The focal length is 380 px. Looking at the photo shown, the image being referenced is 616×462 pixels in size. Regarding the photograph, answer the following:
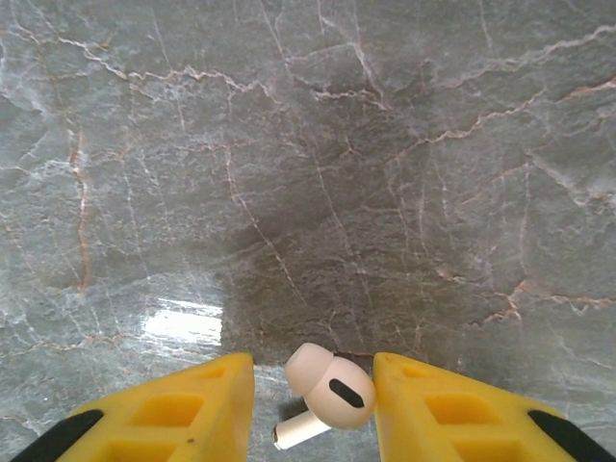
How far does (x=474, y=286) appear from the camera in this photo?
0.286 ft

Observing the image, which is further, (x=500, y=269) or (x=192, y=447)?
(x=500, y=269)

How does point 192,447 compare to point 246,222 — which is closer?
point 192,447

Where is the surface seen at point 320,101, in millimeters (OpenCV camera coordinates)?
(2, -27, 80)

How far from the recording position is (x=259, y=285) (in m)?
0.09

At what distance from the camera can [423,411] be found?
6.4 cm

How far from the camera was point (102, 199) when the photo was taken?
93 millimetres

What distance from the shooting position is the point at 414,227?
0.09m

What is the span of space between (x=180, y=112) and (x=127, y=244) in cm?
3.7

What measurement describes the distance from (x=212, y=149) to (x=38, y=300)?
0.220 ft

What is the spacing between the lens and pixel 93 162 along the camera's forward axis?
0.296 feet

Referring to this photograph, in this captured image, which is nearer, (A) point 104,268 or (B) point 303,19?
(B) point 303,19

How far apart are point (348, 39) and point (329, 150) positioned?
0.02 m

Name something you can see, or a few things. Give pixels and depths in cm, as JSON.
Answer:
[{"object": "loose earbud", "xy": [326, 389], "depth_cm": 8.3}]

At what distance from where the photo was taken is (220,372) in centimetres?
8.0

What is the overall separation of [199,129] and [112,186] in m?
0.03

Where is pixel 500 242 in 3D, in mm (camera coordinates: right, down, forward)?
(42, 3, 84)

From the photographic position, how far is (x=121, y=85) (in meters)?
0.08
